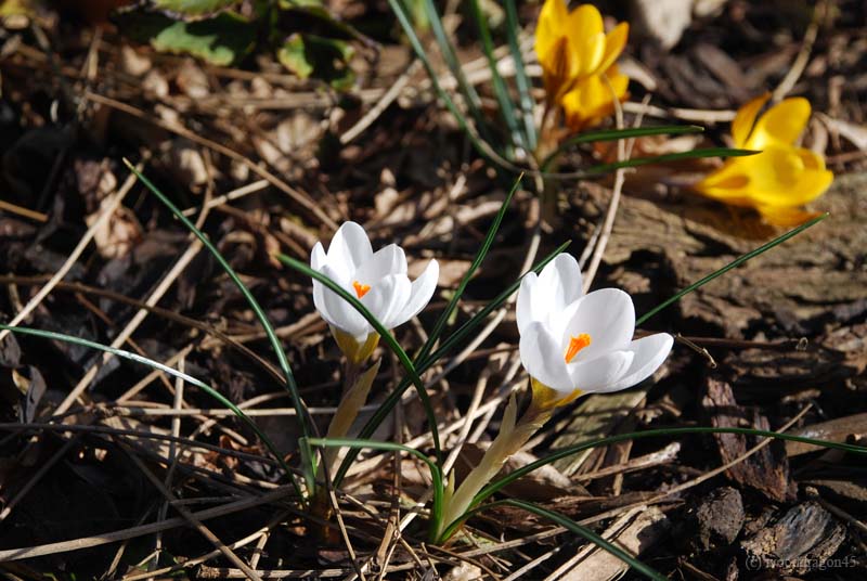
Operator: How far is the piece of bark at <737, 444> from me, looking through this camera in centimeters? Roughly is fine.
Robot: 31 centimeters.
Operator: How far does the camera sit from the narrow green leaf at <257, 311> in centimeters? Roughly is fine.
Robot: 26 centimeters.
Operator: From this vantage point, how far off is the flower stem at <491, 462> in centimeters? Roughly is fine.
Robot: 26 centimeters.
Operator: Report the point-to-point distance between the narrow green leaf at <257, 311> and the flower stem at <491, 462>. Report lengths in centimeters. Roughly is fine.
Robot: 6 centimeters.
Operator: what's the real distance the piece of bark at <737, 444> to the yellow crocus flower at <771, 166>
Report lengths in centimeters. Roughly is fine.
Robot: 10 centimeters.
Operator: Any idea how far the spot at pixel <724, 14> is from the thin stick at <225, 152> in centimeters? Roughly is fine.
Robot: 25 centimeters.
